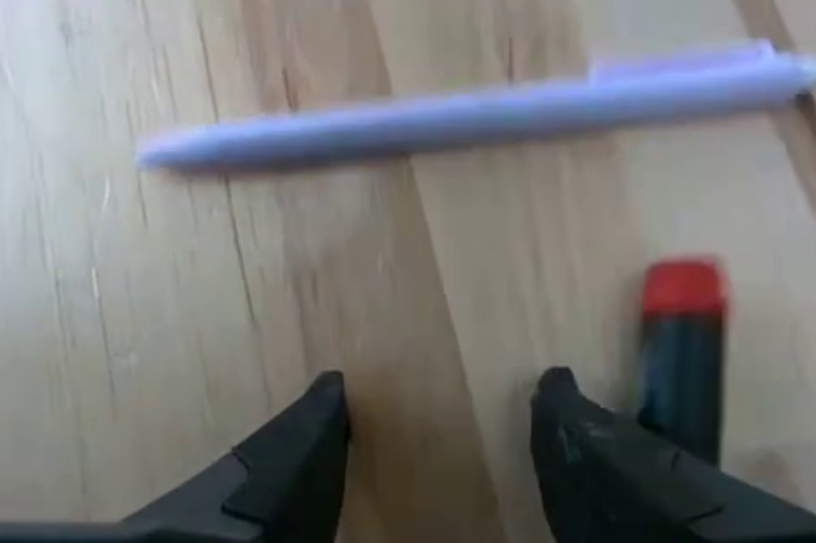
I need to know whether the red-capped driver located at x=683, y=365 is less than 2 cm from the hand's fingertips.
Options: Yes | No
No
